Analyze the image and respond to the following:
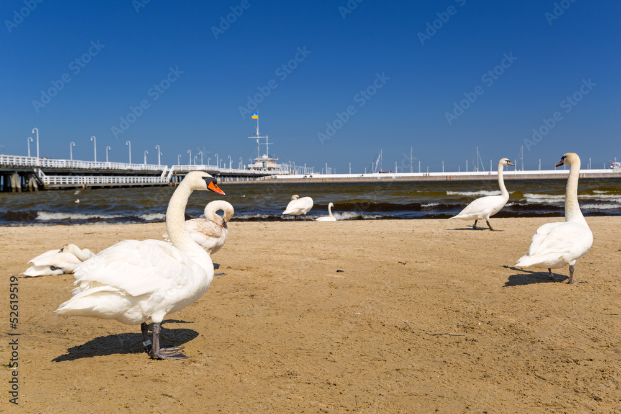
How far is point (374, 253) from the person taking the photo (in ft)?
25.6

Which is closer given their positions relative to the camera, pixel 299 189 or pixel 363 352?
pixel 363 352

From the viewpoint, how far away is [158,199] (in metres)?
28.4

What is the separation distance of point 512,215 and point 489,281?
40.9 ft

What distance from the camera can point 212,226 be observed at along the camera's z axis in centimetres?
650

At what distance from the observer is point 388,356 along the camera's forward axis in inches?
132

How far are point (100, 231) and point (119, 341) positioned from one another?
364 inches

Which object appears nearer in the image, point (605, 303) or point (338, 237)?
point (605, 303)

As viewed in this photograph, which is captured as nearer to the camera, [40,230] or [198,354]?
[198,354]

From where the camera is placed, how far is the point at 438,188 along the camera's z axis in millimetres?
46438

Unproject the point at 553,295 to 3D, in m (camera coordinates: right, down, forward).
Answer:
(2.75, 1.00, 4.97)

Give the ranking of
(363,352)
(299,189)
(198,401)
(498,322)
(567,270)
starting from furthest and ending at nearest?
(299,189), (567,270), (498,322), (363,352), (198,401)

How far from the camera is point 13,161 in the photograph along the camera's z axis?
46.5 meters

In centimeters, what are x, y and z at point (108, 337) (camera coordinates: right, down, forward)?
(-181, 117, 393)

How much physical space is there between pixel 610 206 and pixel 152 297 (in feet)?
69.5

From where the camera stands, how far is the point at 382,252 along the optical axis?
25.7 feet

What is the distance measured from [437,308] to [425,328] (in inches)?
25.2

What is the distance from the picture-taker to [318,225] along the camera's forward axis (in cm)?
1317

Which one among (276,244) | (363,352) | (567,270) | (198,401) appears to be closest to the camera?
(198,401)

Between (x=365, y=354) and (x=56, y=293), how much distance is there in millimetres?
4069

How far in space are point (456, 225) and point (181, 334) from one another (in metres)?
10.1

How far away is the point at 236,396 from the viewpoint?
2.78 metres

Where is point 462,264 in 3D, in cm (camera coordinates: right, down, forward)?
(232, 88, 672)
